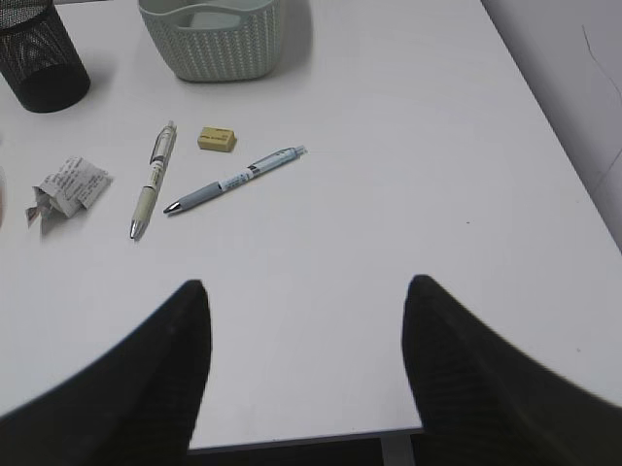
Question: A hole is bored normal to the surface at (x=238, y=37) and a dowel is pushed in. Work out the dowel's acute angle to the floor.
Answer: ~7 degrees

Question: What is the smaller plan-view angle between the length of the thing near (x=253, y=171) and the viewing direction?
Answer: ~62 degrees

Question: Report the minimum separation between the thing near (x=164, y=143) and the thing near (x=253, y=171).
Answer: ~12 mm

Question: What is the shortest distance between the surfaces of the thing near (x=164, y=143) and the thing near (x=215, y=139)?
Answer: ~27 mm

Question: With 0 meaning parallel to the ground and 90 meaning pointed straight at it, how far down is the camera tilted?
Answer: ~55 degrees

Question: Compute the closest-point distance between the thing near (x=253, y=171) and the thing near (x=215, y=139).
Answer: ~34 mm

